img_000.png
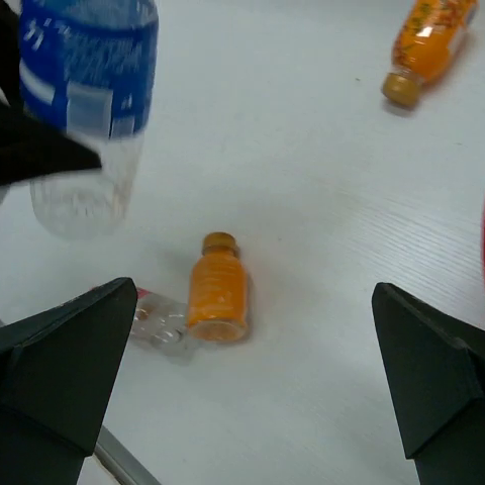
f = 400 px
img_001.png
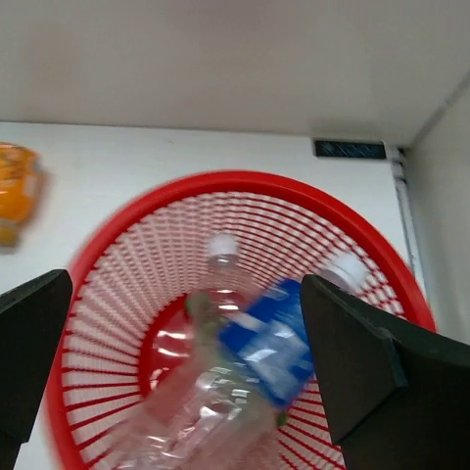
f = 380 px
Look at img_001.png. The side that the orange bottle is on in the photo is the left.
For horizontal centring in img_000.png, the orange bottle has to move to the left.
